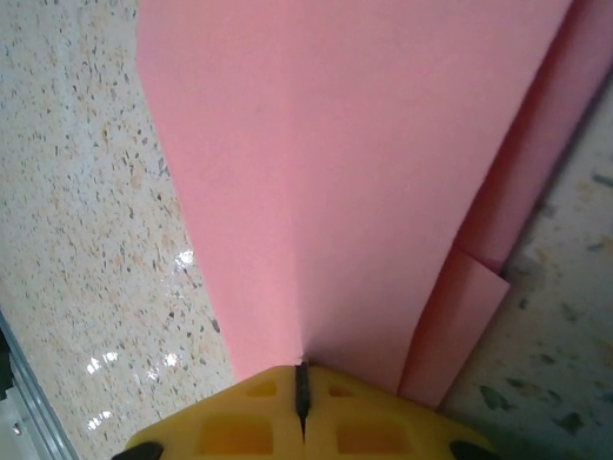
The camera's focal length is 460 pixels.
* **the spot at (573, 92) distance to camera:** 5.0 centimetres
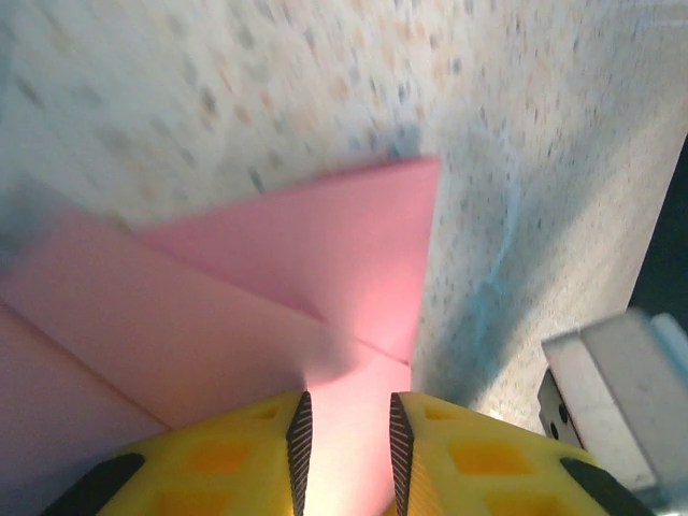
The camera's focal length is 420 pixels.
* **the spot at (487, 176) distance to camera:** 12.8 centimetres
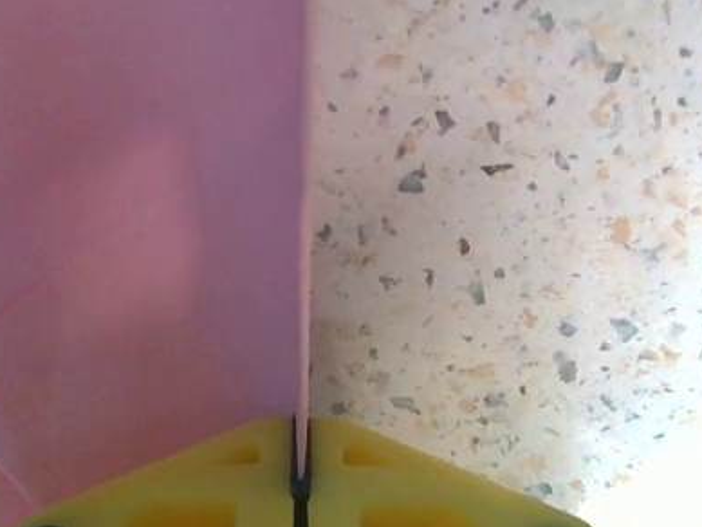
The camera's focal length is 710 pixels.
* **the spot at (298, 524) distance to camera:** 7.0 centimetres
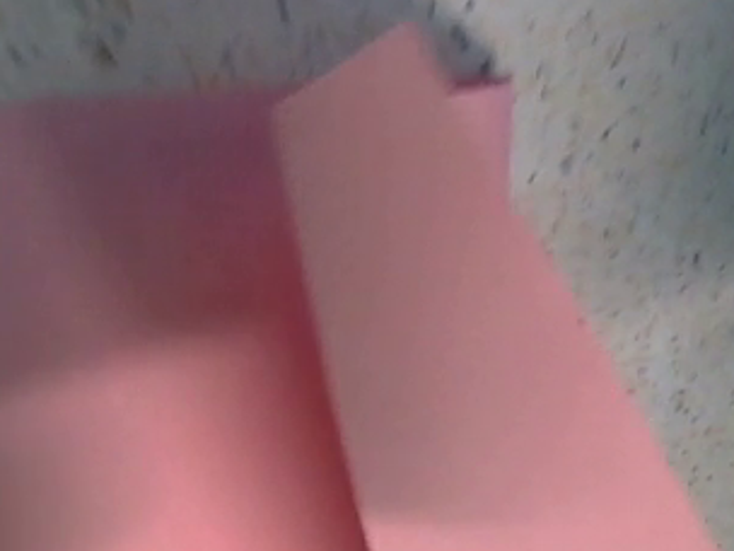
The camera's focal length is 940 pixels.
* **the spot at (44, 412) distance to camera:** 9.7 centimetres
